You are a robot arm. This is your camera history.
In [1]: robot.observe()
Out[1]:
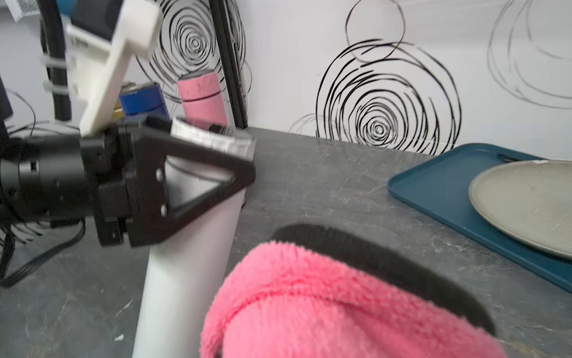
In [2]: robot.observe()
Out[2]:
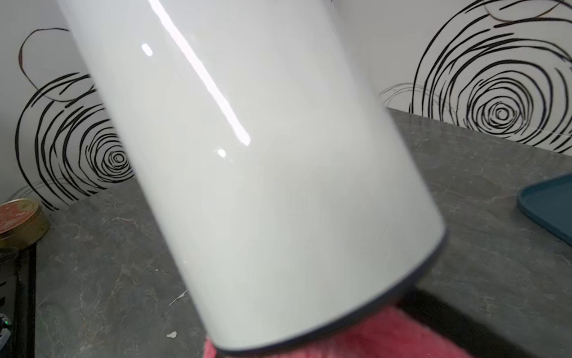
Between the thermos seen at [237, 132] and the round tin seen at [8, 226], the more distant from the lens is the round tin.
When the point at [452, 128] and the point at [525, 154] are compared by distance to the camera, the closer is the point at [525, 154].
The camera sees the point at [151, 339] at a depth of twelve inches.
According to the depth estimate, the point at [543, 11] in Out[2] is nineteen inches from the camera.
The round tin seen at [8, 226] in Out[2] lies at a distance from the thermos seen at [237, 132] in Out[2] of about twenty-two inches.
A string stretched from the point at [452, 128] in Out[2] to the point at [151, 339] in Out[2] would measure twenty-three inches.
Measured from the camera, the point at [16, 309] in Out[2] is thirteen inches away.
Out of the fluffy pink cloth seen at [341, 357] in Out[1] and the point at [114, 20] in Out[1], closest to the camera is the fluffy pink cloth seen at [341, 357] in Out[1].
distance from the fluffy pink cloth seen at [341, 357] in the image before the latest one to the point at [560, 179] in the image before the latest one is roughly twenty-one inches
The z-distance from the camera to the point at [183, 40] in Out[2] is two inches.
